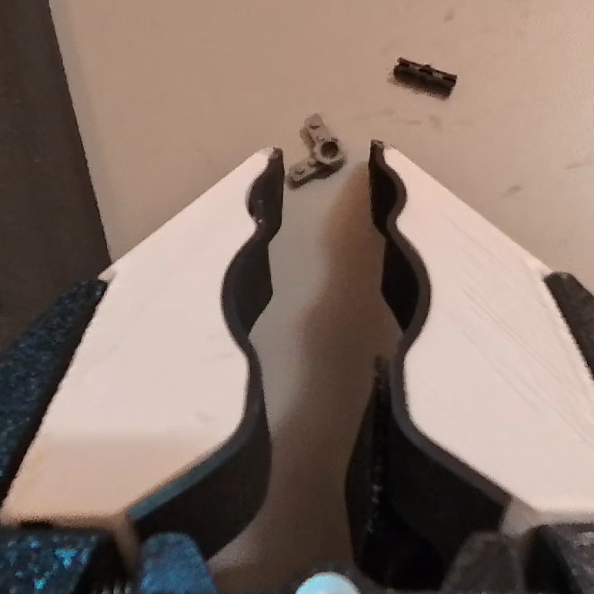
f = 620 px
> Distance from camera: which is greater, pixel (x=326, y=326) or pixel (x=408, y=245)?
pixel (x=326, y=326)
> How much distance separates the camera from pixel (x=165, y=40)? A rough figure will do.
17 centimetres
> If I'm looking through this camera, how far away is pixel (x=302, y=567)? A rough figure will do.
16 centimetres
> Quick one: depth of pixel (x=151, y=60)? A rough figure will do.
17 centimetres
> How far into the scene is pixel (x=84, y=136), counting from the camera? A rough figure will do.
18 centimetres
